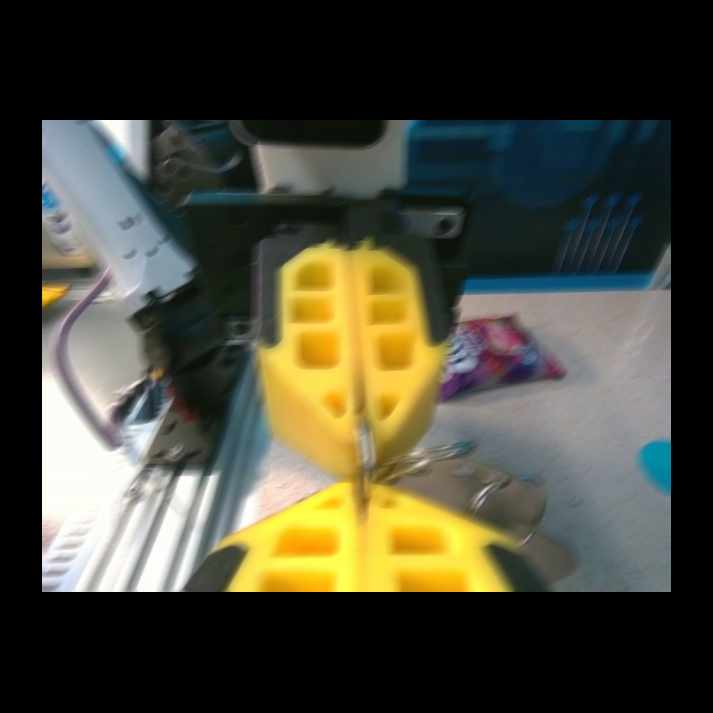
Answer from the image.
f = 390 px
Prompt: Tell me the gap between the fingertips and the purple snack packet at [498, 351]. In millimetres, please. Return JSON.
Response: {"estimate_mm": 430}

